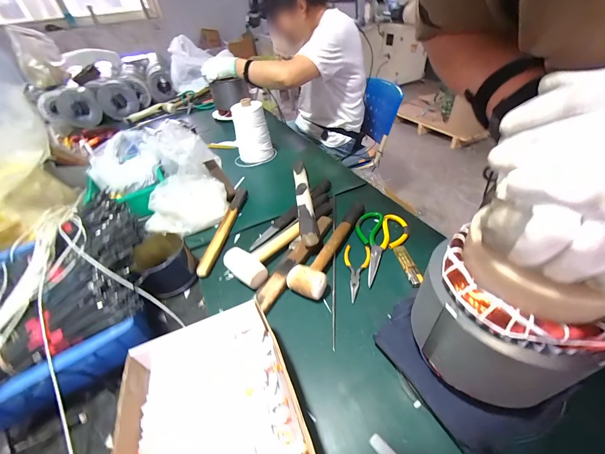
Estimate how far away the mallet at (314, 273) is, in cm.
50.0
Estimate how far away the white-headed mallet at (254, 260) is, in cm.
52.4
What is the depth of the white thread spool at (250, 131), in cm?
77.5
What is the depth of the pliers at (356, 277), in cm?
46.2
